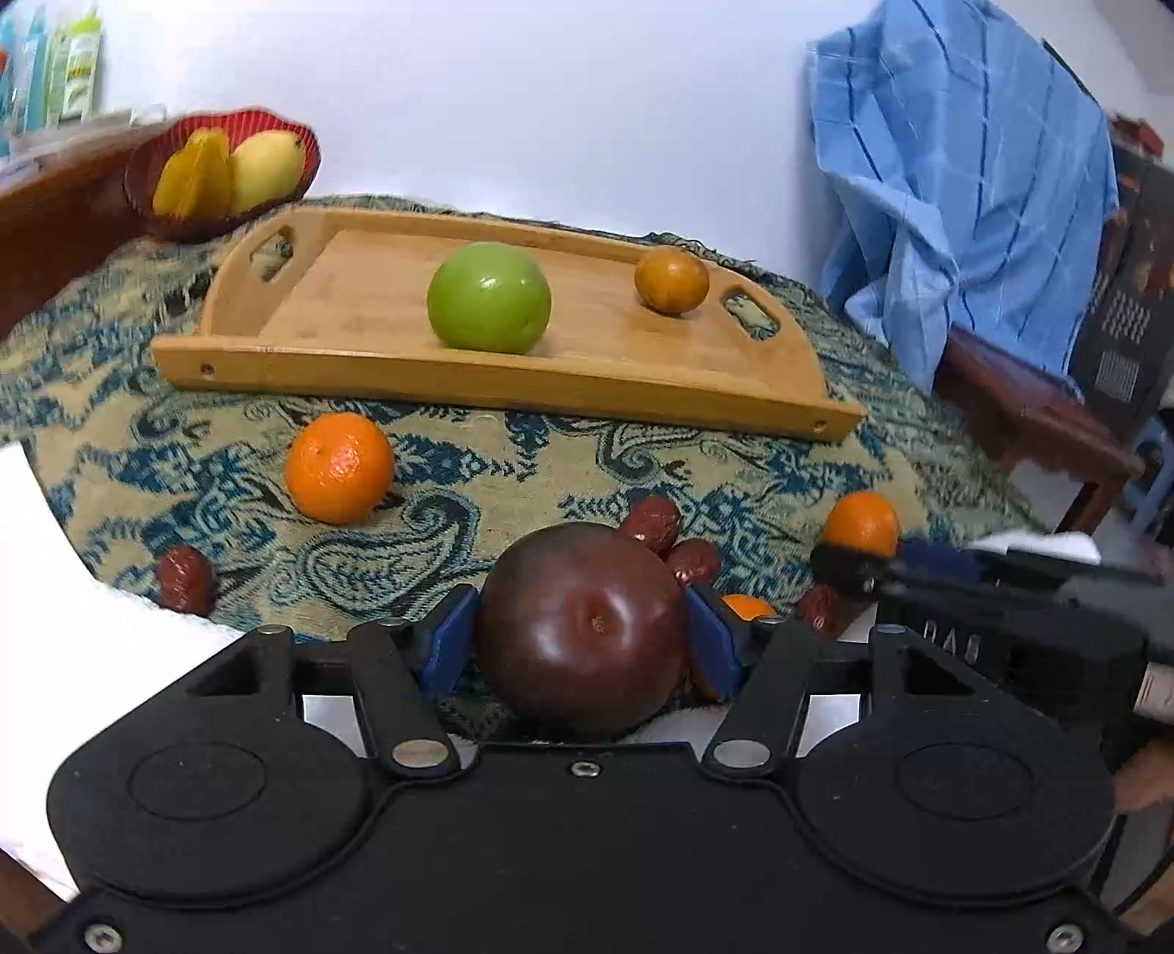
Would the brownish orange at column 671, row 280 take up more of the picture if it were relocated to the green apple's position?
yes
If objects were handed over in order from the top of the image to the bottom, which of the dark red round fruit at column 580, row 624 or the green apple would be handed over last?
the dark red round fruit
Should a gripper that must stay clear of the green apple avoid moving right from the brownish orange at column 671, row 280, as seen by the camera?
no
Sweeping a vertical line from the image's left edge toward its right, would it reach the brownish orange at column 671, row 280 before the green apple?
no
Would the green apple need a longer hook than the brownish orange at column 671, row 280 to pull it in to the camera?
no
